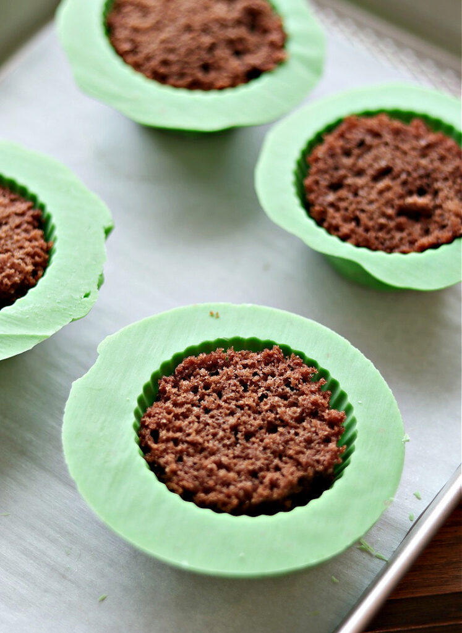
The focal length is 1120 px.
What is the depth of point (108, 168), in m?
0.43
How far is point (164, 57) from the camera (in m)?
0.42
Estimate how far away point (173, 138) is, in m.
0.45
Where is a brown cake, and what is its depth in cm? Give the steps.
Location: (242, 431)
Edge pixels: (141, 424), (339, 437)
Apparent span = sqrt((339 - 141)**2 + (437 - 424)**2) = 198 px
Actual span ~ 6.0 cm
Depth = focal length * actual span / apparent span = 1120 * 6.0 / 198 = 33.9 cm
